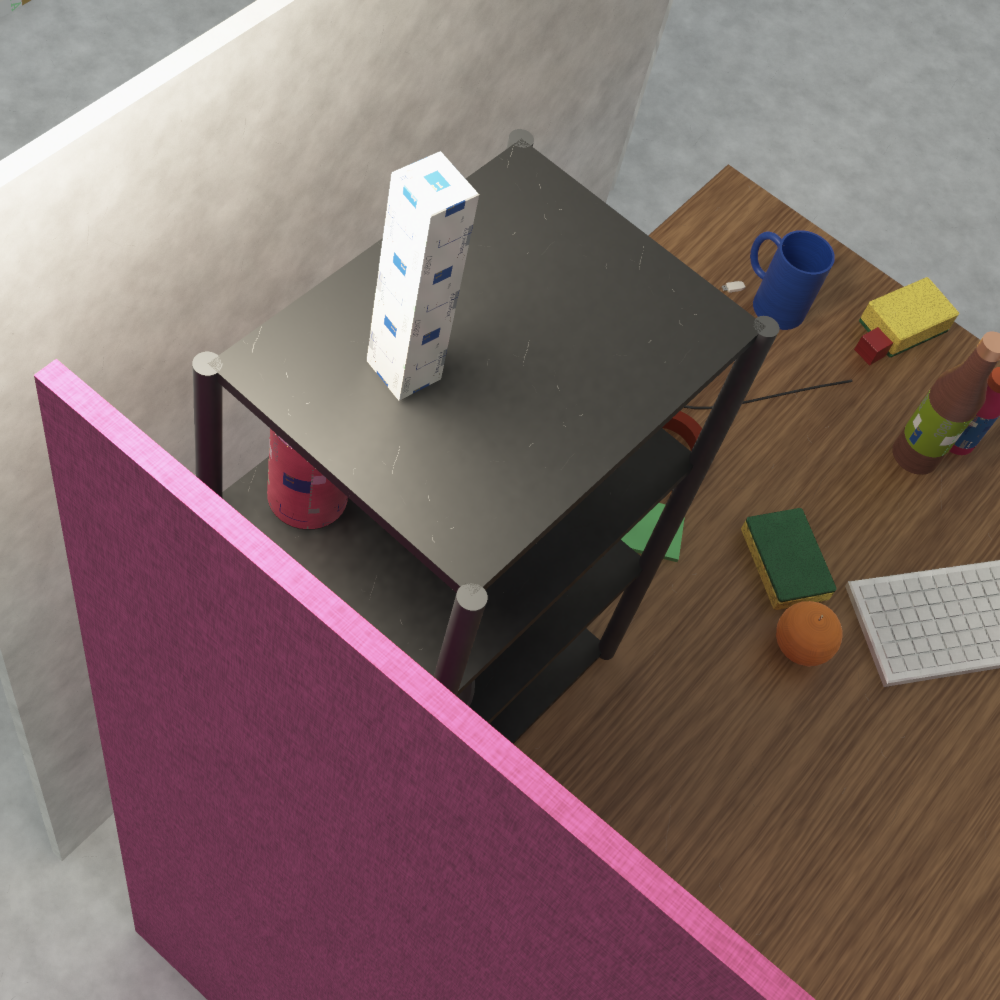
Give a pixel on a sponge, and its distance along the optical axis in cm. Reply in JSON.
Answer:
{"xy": [910, 315], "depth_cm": 193.6}

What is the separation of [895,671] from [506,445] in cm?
78.9

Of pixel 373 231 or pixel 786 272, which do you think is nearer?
pixel 373 231

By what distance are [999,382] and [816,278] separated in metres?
0.254

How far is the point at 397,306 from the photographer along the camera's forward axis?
1006 mm

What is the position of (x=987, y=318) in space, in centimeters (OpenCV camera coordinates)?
(100.9, -37.6, 311.0)

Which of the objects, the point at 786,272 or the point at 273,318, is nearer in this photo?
the point at 273,318

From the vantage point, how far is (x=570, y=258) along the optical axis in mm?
1172

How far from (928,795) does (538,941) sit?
2.290 ft

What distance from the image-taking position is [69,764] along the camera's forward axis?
201.3 cm

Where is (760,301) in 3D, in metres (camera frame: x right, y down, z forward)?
(0.335, -0.255, 1.932)

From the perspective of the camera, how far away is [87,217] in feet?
4.086

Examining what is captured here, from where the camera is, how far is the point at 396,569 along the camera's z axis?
4.013 ft

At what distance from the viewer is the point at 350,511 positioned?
4.083ft

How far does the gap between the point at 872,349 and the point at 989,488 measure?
22.7cm

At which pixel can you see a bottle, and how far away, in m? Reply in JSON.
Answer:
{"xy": [947, 409], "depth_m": 1.746}

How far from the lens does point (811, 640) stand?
1.638m

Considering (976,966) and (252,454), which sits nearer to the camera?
(976,966)

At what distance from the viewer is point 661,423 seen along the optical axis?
1.104 metres
